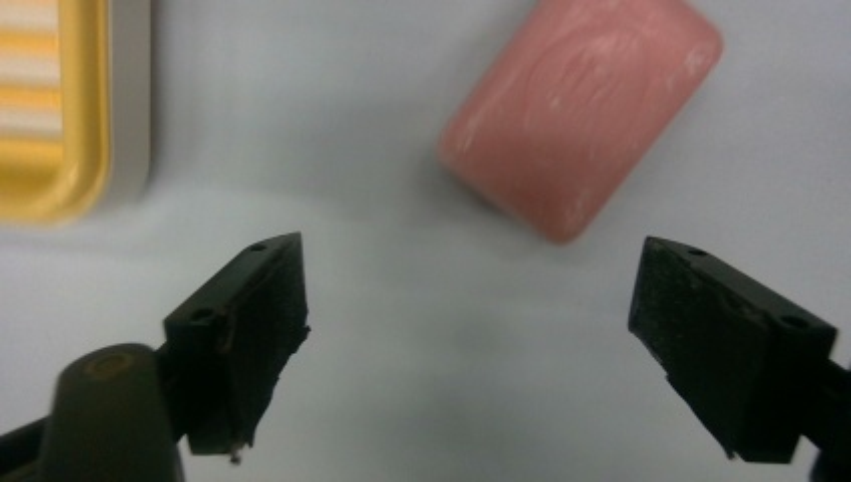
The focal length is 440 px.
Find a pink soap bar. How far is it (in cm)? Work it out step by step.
Position in the image: (605, 65)
Opposite edges: (509, 42), (649, 148)
Size in pixels = √((649 − 509)² + (148 − 42)²) = 176 px
Actual size ≈ 5.0 cm
Distance = focal length × actual size ÷ size in pixels = 440 × 5.0 ÷ 176 = 12.5 cm
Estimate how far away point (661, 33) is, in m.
0.12
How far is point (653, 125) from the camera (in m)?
0.12
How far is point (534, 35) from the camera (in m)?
0.12
